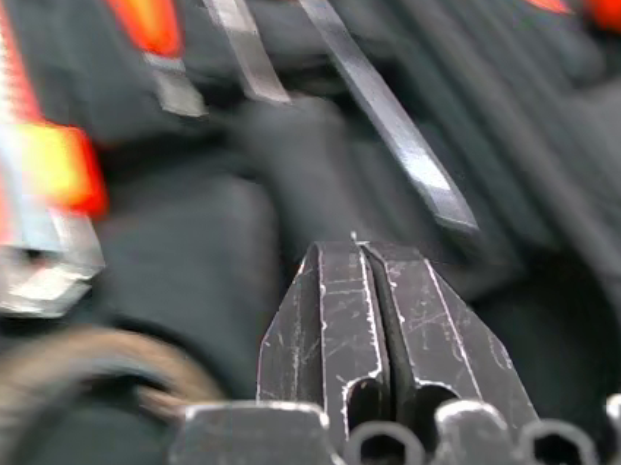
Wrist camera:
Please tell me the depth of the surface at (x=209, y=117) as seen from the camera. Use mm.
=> 124 millimeters, roughly.
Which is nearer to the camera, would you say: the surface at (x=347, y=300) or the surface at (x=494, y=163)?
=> Looks like the surface at (x=347, y=300).
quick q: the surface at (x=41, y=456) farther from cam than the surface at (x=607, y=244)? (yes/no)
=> No.
